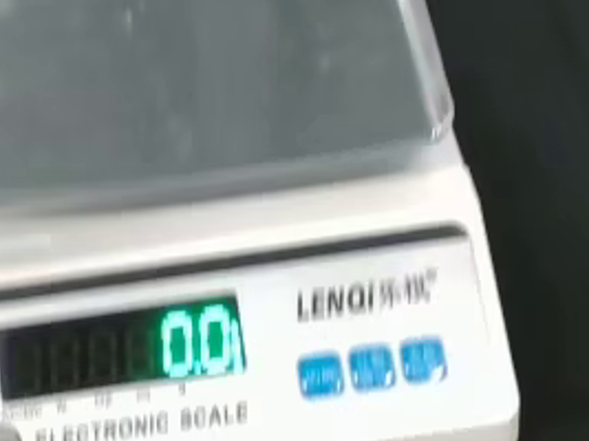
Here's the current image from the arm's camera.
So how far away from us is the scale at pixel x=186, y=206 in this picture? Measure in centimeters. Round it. 44 centimeters from the camera.
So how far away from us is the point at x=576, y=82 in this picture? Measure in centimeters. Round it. 55 centimeters from the camera.
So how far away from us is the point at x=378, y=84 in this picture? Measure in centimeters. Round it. 45 centimeters from the camera.
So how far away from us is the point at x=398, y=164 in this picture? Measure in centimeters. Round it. 45 centimeters from the camera.
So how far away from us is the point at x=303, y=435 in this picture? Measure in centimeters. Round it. 41 centimeters from the camera.
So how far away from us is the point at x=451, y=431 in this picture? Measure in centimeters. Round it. 41 centimeters from the camera.
